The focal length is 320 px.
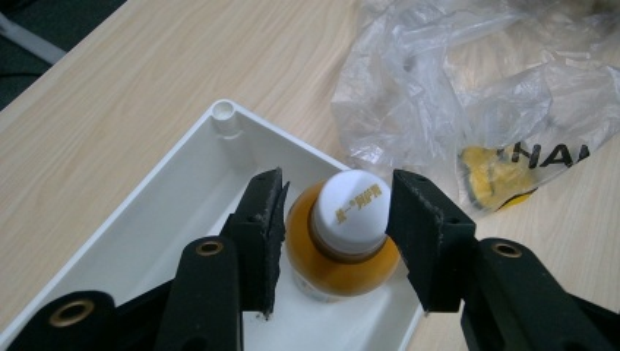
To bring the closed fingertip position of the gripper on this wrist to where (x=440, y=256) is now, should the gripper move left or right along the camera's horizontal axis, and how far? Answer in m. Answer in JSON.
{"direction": "right", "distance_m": 0.021}

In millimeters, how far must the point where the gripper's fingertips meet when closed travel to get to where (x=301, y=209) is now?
31

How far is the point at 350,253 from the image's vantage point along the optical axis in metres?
0.101

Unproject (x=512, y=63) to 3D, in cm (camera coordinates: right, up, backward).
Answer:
(22.9, 12.7, -35.6)

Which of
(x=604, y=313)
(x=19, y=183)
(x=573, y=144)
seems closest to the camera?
(x=604, y=313)

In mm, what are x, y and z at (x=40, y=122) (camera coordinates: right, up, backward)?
(-284, 57, -332)

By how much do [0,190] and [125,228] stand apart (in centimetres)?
18.9

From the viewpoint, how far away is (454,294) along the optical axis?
0.250 feet

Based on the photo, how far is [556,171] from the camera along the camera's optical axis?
0.881 feet

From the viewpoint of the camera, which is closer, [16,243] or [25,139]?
[16,243]

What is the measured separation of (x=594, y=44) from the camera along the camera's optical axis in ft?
1.203

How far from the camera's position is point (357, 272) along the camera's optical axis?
12.2 centimetres

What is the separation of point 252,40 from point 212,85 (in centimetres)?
7.7

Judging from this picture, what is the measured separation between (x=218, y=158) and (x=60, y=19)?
158.5 cm

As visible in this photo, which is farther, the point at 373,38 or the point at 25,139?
the point at 25,139

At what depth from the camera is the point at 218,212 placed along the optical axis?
0.947 feet

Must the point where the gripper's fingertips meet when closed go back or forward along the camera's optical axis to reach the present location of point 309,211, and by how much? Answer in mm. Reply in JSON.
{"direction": "forward", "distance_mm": 19}

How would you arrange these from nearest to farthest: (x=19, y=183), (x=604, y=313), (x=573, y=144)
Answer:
1. (x=604, y=313)
2. (x=573, y=144)
3. (x=19, y=183)

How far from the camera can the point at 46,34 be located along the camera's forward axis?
4.285 feet

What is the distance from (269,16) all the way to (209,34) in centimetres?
7.6

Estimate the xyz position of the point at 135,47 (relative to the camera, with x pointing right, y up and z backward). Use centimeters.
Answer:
(-20.6, 15.1, -37.2)

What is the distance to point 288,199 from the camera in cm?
29.3

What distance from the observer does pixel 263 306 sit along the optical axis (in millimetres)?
78

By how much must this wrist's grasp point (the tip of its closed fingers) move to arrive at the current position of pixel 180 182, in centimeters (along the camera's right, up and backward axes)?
(-11.0, 0.3, -13.2)

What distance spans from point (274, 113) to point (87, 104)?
0.203 metres

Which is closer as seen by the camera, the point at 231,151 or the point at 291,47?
the point at 231,151

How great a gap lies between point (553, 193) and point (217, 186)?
31.7 cm
